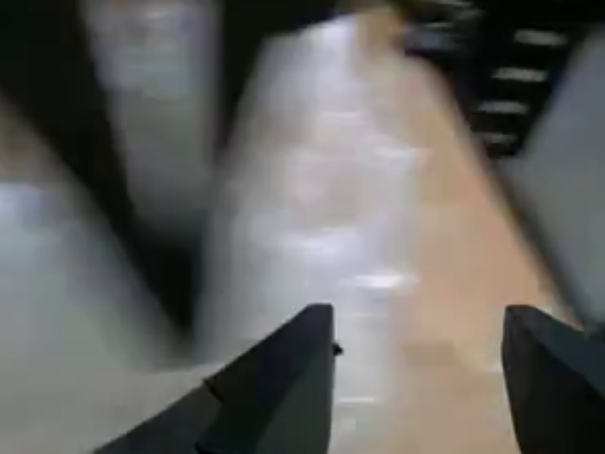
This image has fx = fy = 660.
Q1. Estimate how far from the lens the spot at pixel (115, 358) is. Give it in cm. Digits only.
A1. 28.7

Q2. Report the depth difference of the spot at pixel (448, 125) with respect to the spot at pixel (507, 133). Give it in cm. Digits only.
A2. -29.8

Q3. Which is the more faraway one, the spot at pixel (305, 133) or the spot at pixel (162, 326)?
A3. spot at pixel (305, 133)

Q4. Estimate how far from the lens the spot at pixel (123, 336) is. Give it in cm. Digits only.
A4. 29.6

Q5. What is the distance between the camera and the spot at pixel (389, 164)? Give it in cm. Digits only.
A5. 42.8

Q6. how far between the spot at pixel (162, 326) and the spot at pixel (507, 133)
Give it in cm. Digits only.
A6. 70.9

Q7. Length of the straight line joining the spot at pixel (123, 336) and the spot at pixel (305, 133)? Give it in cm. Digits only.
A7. 19.2

